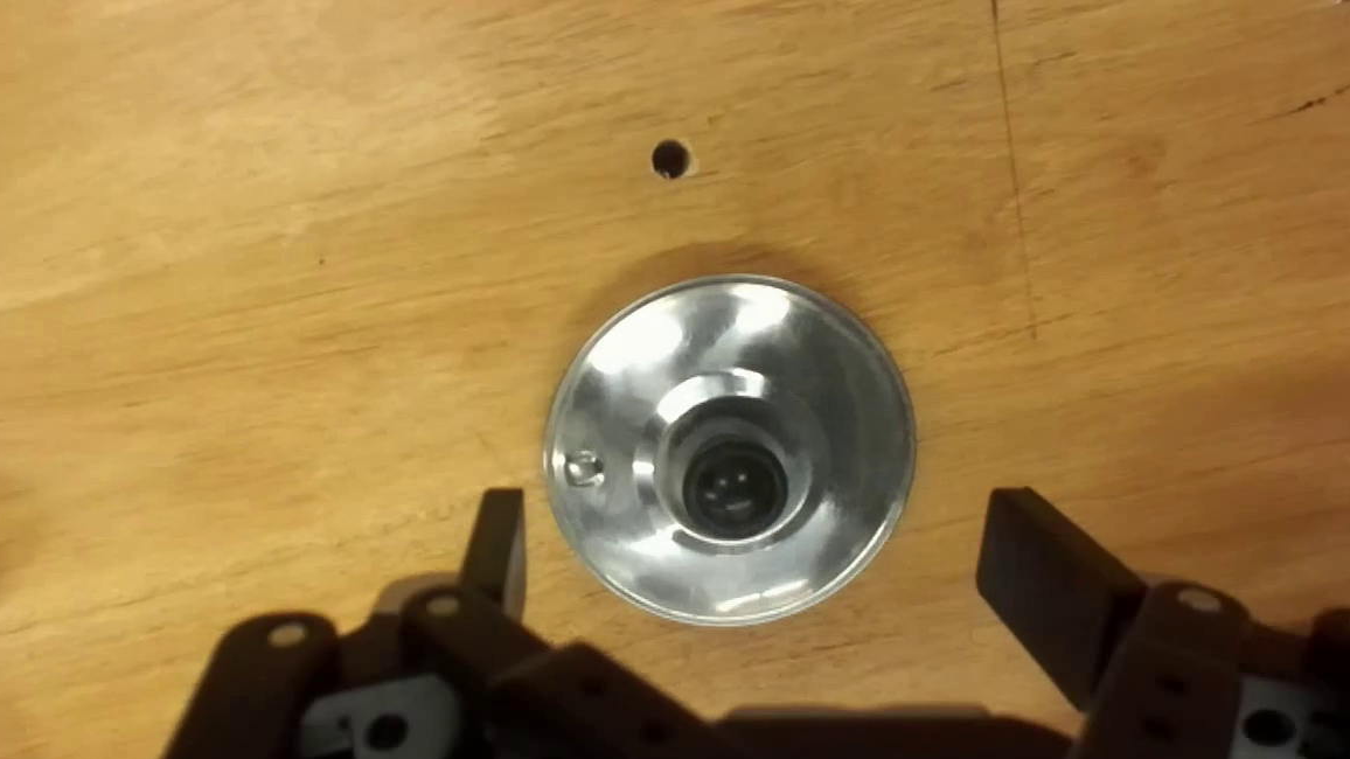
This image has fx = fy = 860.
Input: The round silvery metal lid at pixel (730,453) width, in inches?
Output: It measures about 3.8 inches.
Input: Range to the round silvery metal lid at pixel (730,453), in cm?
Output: About 20.6 centimetres.
